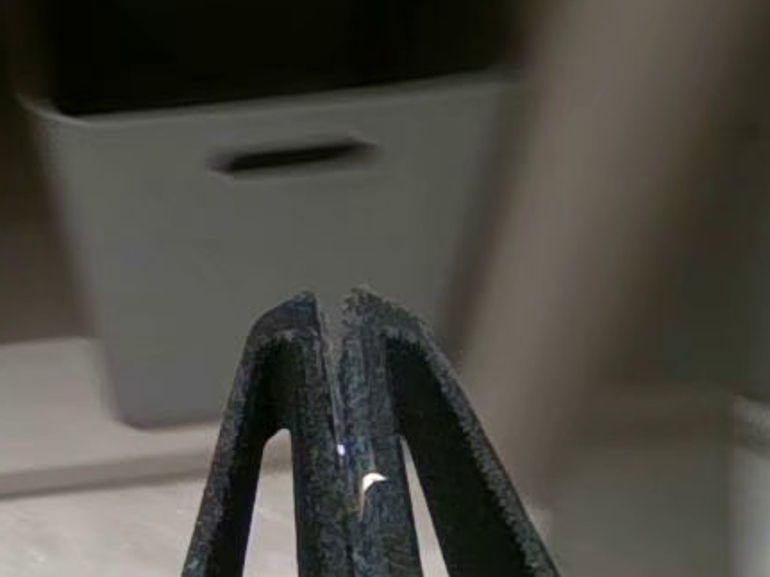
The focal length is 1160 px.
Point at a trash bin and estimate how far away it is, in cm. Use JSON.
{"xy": [199, 161], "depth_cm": 57.5}
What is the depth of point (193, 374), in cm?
73.1
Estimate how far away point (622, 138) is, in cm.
52.0
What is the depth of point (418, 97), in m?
0.563
